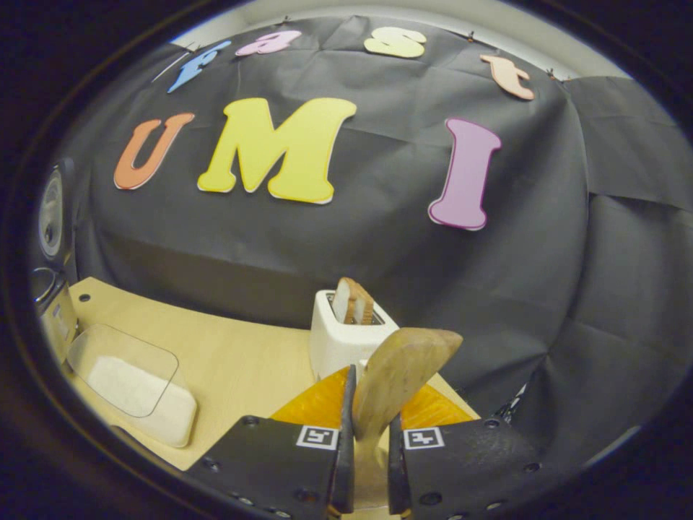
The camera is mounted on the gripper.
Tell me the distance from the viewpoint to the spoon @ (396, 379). Around 76 millimetres.
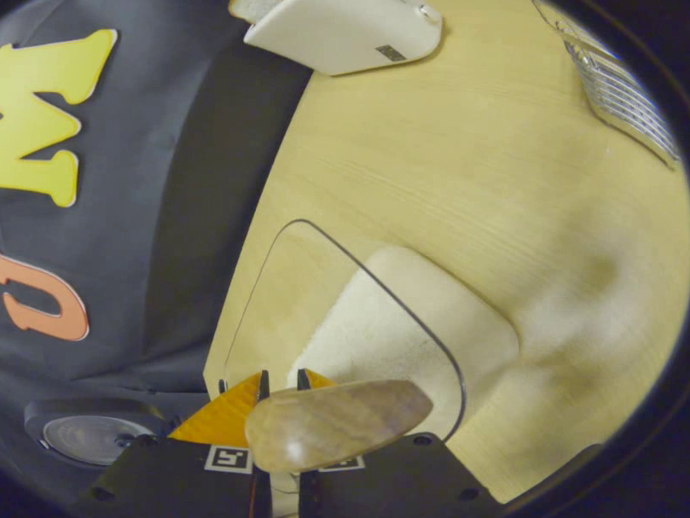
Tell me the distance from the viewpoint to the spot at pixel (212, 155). Around 398 millimetres.
